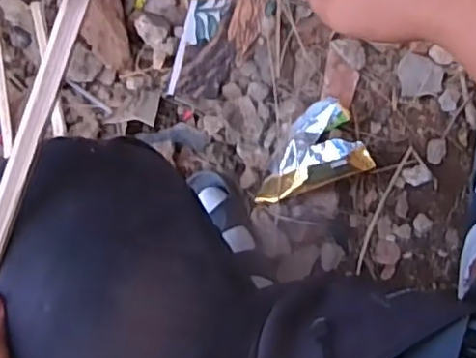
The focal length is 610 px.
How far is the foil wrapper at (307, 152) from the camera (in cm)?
73.6
